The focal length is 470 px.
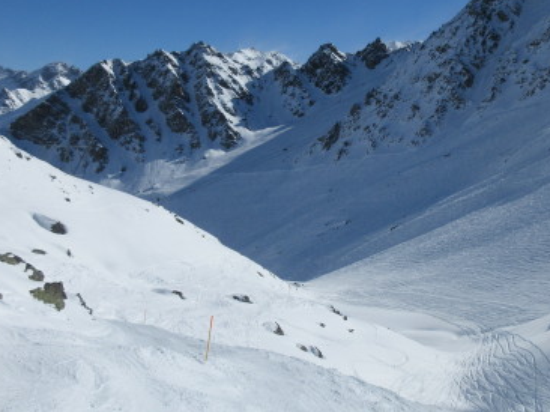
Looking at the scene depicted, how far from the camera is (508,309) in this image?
2087cm

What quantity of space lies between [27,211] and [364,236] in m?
27.3

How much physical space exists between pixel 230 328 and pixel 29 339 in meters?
6.57

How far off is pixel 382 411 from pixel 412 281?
19.7m

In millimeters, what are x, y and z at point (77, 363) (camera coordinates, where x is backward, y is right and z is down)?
(-7962, -3237, 2617)

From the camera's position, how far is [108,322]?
11.9 metres

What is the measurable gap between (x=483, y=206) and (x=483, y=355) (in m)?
19.7

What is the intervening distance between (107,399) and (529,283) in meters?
22.0

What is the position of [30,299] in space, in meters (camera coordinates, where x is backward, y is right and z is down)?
(-11.48, -5.70, 2.24)

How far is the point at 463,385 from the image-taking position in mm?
13903

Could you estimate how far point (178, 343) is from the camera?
36.5 feet

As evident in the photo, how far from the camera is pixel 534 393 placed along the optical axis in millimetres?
12129

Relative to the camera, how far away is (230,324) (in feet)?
48.6

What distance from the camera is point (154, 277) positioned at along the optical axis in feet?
64.6

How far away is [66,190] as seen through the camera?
83.4ft

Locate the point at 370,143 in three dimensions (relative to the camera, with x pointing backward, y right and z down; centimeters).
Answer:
(-7014, 1477, -943)

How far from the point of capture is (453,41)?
77.7m

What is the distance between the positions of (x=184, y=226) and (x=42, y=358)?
64.7ft
